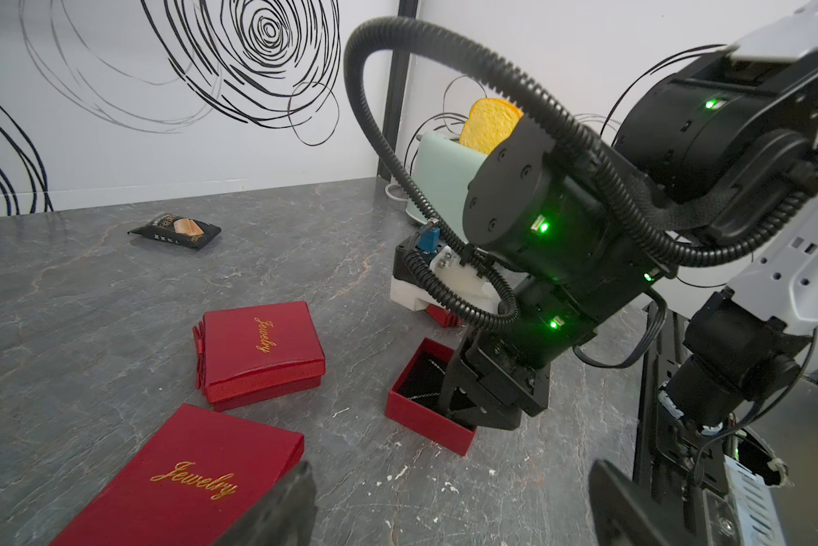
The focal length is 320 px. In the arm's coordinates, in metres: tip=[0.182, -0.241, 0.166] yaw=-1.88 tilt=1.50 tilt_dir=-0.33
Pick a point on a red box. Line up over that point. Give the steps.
Red box: pixel (258, 345)
Where the gripper would land: below the picture
Gap right in the picture ≈ -0.137 m
Gap up in the picture ≈ 0.156 m
Picture right, in the arm's axes = (cos(yaw), sin(yaw)) = (cos(-1.88), sin(-1.88)) = (-0.304, -0.953)
Picture up, in the arm's axes = (-sin(yaw), cos(yaw)) = (0.953, -0.304)
Move = gap right × picture right + gap up × picture up = -0.137 × (-0.304, -0.953) + 0.156 × (0.953, -0.304) = (0.190, 0.083) m
New position = tip + move = (0.182, -0.241) + (0.190, 0.083) = (0.372, -0.158) m
Length of the move = √(0.190² + 0.083²) = 0.207 m
Lined up before moving (within 0.02 m)? 0.207 ≥ 0.02, so no
